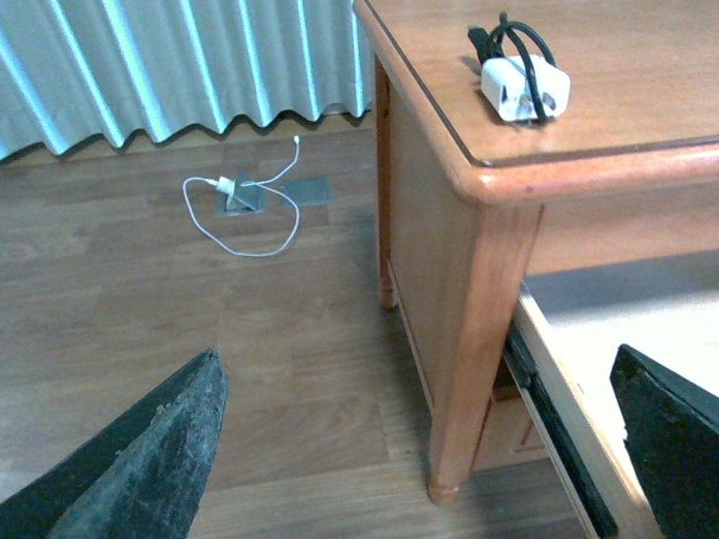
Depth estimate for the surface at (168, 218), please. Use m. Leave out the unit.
1.134
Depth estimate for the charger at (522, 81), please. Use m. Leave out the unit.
0.258
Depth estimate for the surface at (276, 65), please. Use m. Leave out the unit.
1.361
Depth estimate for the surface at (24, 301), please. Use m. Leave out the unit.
0.941
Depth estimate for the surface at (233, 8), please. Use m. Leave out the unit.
1.215
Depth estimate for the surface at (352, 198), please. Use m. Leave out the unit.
1.168
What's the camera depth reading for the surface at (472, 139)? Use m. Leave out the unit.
0.261
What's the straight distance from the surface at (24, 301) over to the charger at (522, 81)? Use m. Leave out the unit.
1.034
